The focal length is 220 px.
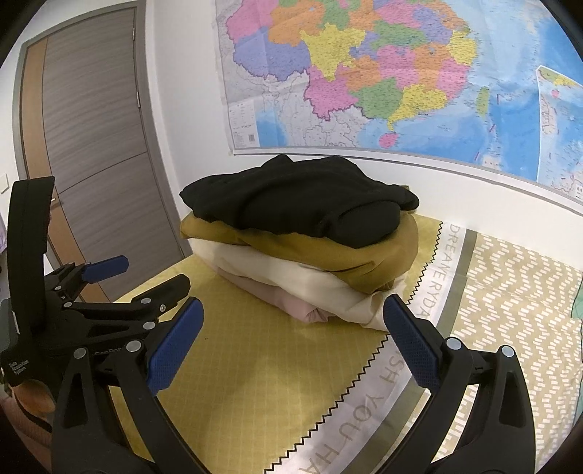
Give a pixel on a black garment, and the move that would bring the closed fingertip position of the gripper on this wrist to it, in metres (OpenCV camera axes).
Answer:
(302, 197), offset (0.010, -0.081, 0.101)

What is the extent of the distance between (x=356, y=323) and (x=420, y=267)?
140 mm

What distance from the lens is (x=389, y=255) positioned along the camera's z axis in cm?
21.9

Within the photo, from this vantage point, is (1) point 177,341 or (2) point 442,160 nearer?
(1) point 177,341

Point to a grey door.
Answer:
(91, 146)

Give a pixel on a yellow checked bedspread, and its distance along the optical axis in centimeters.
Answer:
(255,383), 20.1 centimeters

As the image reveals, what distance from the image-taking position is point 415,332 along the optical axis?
75 millimetres

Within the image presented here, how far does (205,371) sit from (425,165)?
43.0 cm

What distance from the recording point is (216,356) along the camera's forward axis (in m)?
0.237

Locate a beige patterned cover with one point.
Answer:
[510, 292]

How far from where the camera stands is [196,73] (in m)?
0.578

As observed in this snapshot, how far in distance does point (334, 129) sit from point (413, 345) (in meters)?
0.406

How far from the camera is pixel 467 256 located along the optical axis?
0.894 ft

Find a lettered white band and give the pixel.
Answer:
[430,303]

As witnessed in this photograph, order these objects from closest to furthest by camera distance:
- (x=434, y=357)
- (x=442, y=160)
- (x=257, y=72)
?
1. (x=434, y=357)
2. (x=442, y=160)
3. (x=257, y=72)

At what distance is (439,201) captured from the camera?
31.1 cm

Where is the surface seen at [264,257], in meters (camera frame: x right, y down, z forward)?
(-0.034, 0.021, 0.276)

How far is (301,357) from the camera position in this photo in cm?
22.3

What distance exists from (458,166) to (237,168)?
59.6 centimetres

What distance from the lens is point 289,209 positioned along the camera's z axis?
23.3 centimetres

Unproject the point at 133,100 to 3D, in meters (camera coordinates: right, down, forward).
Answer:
(-0.837, -0.733, 0.787)

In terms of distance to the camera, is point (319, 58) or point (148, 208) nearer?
point (319, 58)
